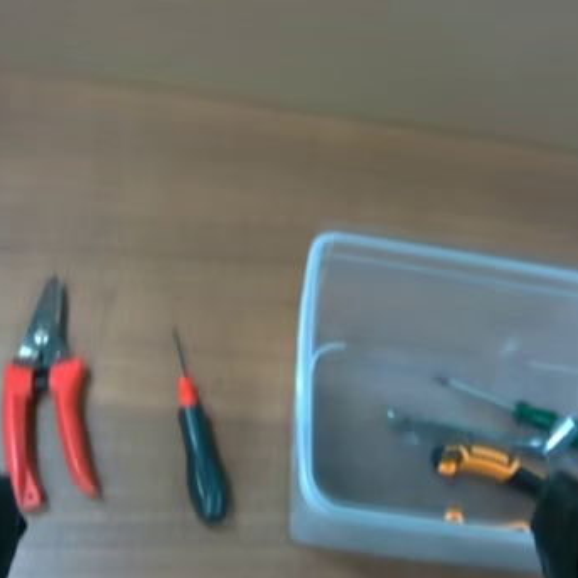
Give me the side offset to the screwdriver, measured from the fingertips.
(A) right 2.0in
(B) left 2.0in
B
How far forward until the jaws are level with the screwdriver?
(A) 4.0in
(B) 7.5in
(C) 27.1in
(D) 14.3in
B
How much does the wrist need to advance for the fingertips to be even with the pruners?
(A) 17.3in
(B) 37.4in
(C) 8.0in
C
The pruners, left or right of the fingertips, and how much?
(A) right 6.4in
(B) left 6.4in
B
